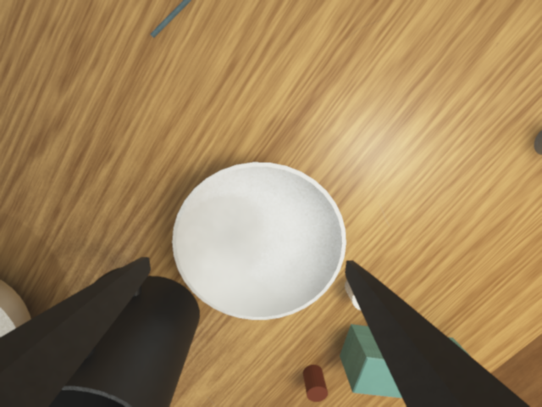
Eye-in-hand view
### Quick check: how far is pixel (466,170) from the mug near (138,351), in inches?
Close to 12.1 in.

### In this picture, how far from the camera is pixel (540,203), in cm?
Pixel (540,203) sits about 21.9 cm away.

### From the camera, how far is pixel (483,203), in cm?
About 21.7 cm from the camera.

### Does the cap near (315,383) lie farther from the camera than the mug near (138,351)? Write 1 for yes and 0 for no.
1

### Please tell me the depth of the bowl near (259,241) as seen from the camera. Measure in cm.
21.6 cm.

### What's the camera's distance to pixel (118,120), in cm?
I'd estimate 18.5 cm.

